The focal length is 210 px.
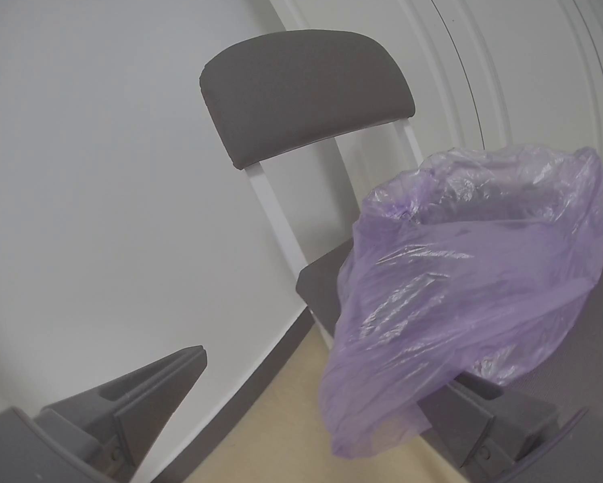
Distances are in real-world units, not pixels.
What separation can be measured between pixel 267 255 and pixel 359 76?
539mm

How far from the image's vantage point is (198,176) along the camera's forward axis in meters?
0.51

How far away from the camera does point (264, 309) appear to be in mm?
642

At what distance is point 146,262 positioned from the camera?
0.41 metres

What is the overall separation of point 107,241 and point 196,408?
483 millimetres

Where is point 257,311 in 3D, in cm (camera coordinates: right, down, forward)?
(-13.8, 21.7, 62.1)

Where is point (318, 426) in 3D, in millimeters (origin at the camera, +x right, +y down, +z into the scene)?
(47, 483, 432)

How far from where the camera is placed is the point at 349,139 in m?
0.58

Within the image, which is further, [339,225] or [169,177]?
[339,225]

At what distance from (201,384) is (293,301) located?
1.331ft

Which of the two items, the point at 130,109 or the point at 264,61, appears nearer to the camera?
the point at 264,61

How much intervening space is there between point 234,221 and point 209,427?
610 millimetres

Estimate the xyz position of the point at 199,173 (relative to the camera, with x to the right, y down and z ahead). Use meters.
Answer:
(-0.274, -0.183, 0.513)

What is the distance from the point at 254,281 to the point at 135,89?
63.6 cm

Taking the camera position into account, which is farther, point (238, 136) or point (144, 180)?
point (144, 180)

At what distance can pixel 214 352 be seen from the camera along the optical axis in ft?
1.65

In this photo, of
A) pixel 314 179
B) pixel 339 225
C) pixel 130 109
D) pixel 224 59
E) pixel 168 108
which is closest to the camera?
pixel 224 59

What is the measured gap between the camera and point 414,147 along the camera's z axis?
0.39 m

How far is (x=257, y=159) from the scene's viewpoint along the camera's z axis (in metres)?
0.28

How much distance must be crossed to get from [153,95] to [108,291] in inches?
19.61

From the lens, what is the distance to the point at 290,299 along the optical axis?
2.385 feet

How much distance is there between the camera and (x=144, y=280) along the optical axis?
1.313 feet

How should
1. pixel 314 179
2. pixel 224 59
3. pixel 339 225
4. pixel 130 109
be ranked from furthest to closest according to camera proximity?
pixel 339 225 → pixel 314 179 → pixel 130 109 → pixel 224 59
